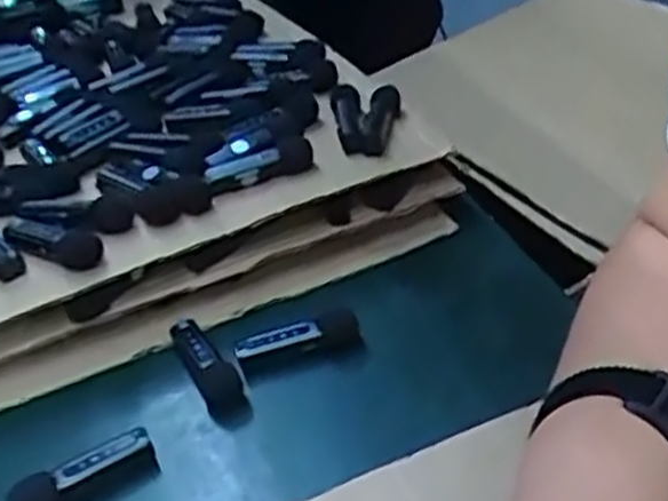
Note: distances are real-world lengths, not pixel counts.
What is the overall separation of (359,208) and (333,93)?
0.294 ft

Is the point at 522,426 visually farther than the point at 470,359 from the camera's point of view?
No

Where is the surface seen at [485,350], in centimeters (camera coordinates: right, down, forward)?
(8.3, 5.5, 46.6)

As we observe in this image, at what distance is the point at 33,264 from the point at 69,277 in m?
0.03

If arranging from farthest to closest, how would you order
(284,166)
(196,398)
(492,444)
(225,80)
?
1. (225,80)
2. (284,166)
3. (196,398)
4. (492,444)

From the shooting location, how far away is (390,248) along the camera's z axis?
51.0cm

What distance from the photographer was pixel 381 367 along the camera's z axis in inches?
17.72

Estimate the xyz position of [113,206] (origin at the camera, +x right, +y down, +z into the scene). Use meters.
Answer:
(-0.122, -0.024, 0.485)

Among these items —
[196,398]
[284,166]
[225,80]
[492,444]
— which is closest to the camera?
[492,444]

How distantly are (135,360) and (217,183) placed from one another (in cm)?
10.8

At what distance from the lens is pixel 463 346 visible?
18.34 inches

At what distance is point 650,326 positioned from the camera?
1.146 ft

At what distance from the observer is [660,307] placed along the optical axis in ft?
1.16

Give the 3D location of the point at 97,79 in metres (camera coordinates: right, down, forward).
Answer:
(-0.158, -0.115, 0.586)

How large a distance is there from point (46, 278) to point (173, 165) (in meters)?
0.10

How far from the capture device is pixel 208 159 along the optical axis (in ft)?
1.63

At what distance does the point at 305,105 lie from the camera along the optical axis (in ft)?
1.82

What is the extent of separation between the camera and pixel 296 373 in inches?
17.49

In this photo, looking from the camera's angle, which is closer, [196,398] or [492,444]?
[492,444]

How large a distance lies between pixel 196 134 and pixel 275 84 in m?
0.07

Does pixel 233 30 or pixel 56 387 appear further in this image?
pixel 233 30

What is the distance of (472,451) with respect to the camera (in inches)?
15.37

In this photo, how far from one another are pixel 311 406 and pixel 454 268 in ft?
0.40
